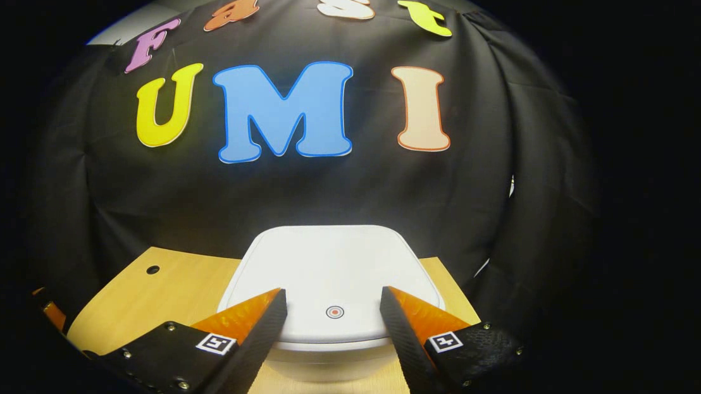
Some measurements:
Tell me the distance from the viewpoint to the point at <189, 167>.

426 mm

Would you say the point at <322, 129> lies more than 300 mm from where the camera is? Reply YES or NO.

YES

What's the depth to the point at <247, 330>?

73 mm

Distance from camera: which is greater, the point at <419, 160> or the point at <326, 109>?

The point at <419, 160>

